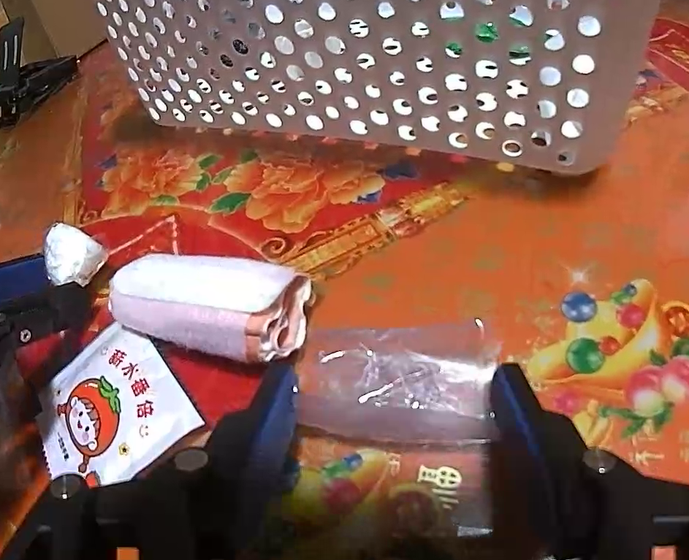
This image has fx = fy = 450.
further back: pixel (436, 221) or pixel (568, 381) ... pixel (436, 221)
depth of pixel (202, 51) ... 7.3 inches
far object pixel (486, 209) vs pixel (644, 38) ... pixel (486, 209)
